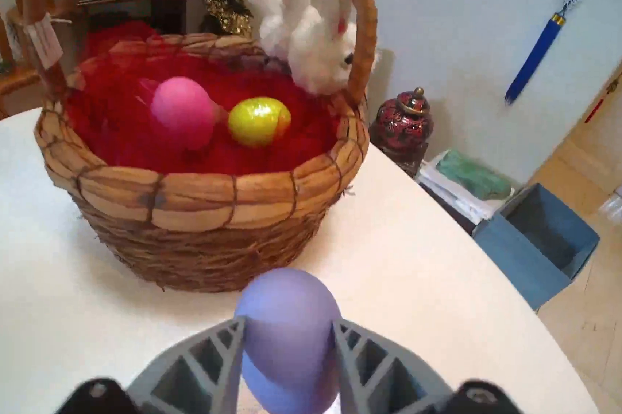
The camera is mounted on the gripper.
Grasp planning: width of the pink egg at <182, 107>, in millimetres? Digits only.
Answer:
46
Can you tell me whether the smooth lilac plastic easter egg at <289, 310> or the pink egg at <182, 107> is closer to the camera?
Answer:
smooth lilac plastic easter egg
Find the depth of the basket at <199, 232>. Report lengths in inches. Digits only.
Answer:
7.9
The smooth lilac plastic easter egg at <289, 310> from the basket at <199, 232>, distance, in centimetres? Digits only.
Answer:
10.5
